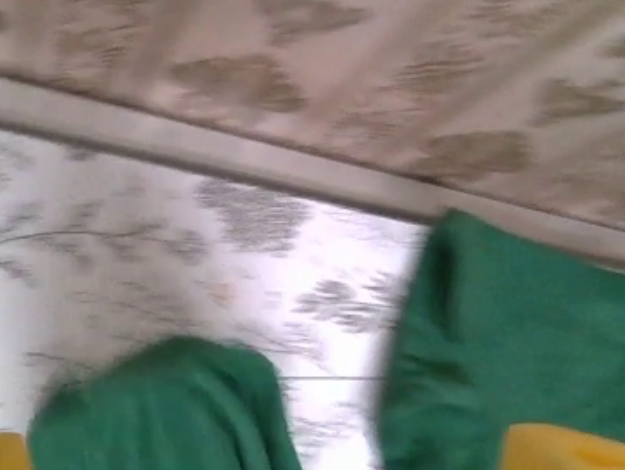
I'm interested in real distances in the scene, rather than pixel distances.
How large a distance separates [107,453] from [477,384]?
0.191m

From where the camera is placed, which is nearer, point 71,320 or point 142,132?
point 71,320

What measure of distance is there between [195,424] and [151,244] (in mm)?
82

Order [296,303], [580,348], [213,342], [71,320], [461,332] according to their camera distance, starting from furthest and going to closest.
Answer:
[580,348], [461,332], [296,303], [213,342], [71,320]

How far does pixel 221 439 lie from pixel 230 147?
142mm

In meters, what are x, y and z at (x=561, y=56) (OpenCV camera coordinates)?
(0.102, -0.074, 0.283)

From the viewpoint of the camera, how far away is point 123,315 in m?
0.291

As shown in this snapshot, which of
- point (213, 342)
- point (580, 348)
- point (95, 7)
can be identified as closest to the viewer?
point (95, 7)

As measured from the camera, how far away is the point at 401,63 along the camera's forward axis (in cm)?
29.2

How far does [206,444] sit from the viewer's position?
286 millimetres

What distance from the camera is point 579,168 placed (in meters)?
0.389

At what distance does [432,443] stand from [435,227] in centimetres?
11.4

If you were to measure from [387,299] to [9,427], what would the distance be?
0.191 meters

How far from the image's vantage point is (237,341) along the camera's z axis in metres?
0.313

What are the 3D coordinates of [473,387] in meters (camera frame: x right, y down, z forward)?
(0.083, 0.079, 0.359)

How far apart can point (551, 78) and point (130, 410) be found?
0.229m

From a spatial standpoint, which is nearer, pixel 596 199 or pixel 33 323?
pixel 33 323

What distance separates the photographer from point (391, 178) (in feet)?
1.262

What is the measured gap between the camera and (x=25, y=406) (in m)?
0.264

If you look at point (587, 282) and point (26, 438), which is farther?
point (587, 282)

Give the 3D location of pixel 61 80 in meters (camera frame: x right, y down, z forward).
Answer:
(-0.122, -0.075, 0.314)

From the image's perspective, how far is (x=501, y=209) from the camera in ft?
1.374

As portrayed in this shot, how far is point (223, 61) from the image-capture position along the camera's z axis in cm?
29.4
